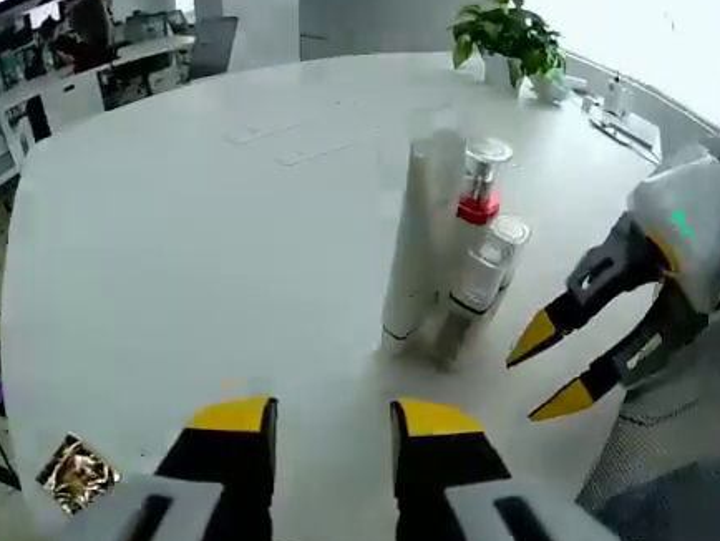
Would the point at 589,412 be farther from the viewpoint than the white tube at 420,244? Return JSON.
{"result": true}
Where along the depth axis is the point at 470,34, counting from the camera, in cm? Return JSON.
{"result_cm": 90.6}
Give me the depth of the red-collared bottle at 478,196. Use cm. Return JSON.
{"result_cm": 22.2}
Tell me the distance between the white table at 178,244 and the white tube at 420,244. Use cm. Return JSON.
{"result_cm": 29.0}
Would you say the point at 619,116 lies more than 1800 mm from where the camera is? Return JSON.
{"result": false}
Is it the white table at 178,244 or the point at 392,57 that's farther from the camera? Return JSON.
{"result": "point at 392,57"}
